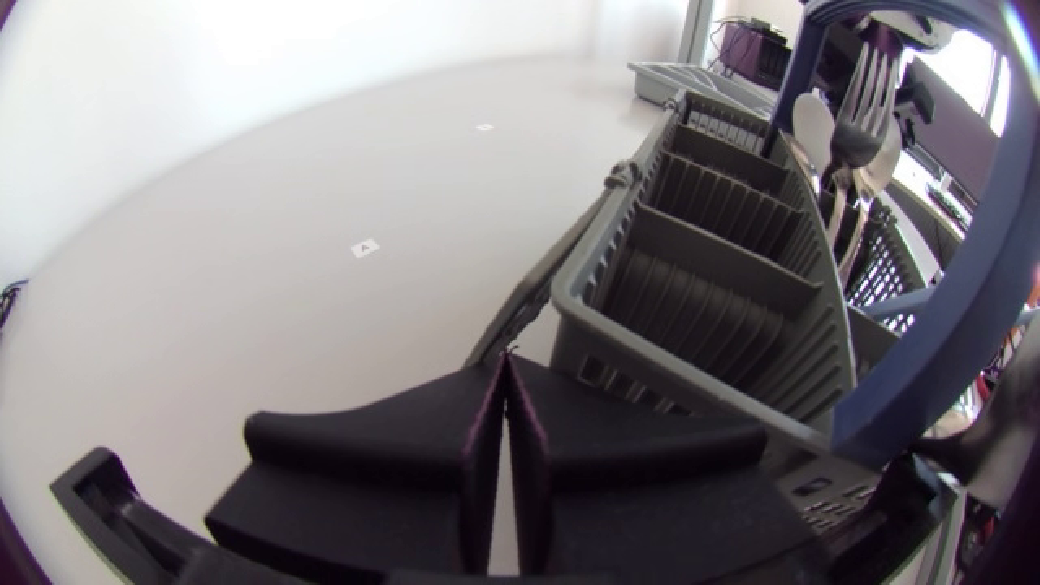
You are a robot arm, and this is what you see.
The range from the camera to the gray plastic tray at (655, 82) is 52.6 cm.
